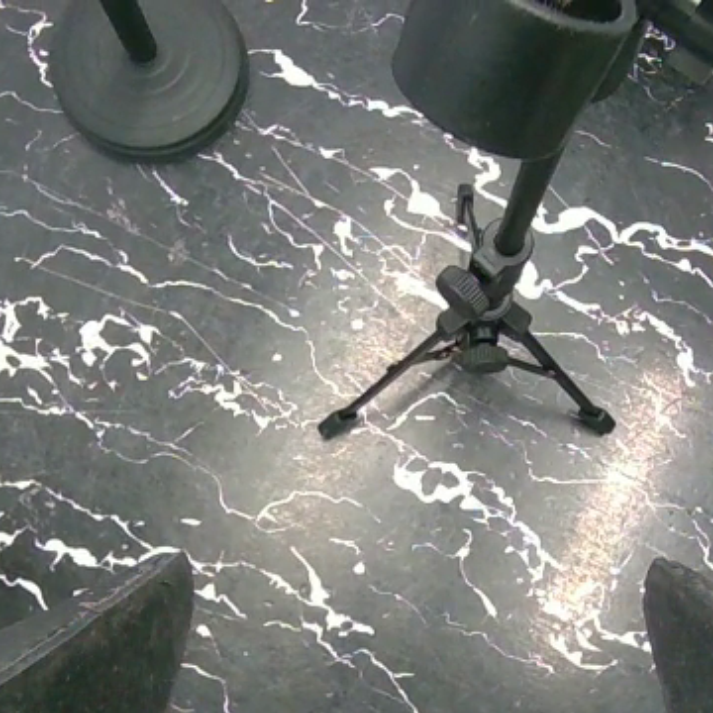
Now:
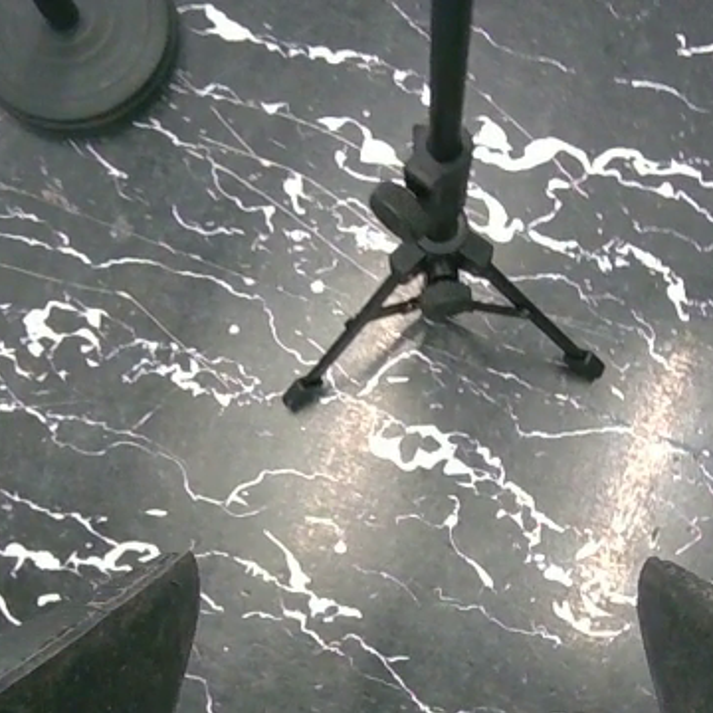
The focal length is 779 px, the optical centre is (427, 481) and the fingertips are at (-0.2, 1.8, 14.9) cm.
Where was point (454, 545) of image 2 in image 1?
[464, 575]
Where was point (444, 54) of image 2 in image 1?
[530, 173]
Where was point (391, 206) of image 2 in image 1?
[456, 290]
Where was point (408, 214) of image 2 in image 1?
[471, 297]
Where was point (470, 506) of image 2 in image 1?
[481, 540]
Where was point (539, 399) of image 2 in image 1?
[553, 447]
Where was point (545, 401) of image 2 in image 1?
[558, 449]
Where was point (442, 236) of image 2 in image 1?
[490, 308]
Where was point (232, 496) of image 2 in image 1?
[263, 512]
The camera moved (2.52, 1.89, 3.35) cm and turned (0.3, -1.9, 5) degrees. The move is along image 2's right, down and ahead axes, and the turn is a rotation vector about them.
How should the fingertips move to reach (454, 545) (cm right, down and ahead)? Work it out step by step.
Match in image 1: (464, 575)
Lens distortion: small
With the camera's turn undone = (464, 575) rotated by (-0.3, 1.9, -5) degrees = (498, 575)
Parallax in x = 498 - 454 = 44 px
Pixels from centre = 498 - 427 = 71 px
Depth = (focal length * move right - pixels from centre * move ahead) / parallax = (779 * 2.52 - 71 * 3.35) / 44 = (1963.08 - 237.85) / 44 = 1725.23 / 44 = 39.2 cm
Right of the camera = (x - centre x) * depth / focal length = (454 - 427) * 39.2 / 779 = 1.4 cm
Down from the camera = (y - centre y) * depth / focal length = (545 - 481) * 39.2 / 779 = 3.2 cm
Offset = (right, down, depth) - fingertips = (1.4, 3.2, 39.2) - (-0.2, 1.8, 14.9) = (1.6, 1.4, 24.3) cm
Between the fingers? no
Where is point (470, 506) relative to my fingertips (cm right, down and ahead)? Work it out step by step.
Match in image 1: (481, 540)
Lens distortion: small
With the camera's turn undone = (481, 540) rotated by (-0.3, 1.9, -5) degrees = (512, 538)
Parallax in x = 512 - 470 = 42 px
Pixels from centre = 512 - 427 = 85 px
Depth = (focal length * move right - pixels from centre * move ahead) / parallax = (779 * 2.52 - 85 * 3.35) / 42 = (1963.08 - 284.75) / 42 = 1678.33 / 42 = 40.0 cm
Right of the camera = (x - centre x) * depth / focal length = (470 - 427) * 40.0 / 779 = 2.2 cm
Down from the camera = (y - centre y) * depth / focal length = (506 - 481) * 40.0 / 779 = 1.3 cm
Offset = (right, down, depth) - fingertips = (2.2, 1.3, 40.0) - (-0.2, 1.8, 14.9) = (2.4, -0.5, 25.1) cm
Between the fingers? no
